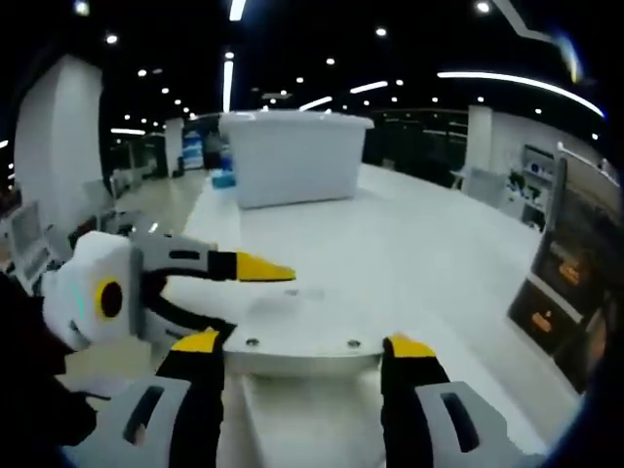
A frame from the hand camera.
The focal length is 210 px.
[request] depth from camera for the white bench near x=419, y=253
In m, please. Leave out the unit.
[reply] 0.32
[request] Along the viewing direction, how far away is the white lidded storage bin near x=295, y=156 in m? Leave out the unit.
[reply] 0.48
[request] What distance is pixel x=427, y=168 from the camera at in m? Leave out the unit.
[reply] 4.57
